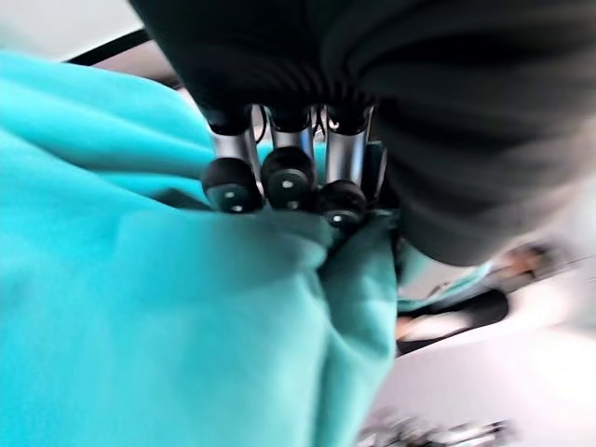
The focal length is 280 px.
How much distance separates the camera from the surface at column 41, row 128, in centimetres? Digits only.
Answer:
14.8
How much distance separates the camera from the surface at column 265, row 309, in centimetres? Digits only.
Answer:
8.9
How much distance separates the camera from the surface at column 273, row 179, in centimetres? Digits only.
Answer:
10.2
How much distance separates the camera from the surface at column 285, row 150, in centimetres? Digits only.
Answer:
10.3
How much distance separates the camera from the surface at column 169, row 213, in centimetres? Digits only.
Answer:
10.9
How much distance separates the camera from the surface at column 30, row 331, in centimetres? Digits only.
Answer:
9.2
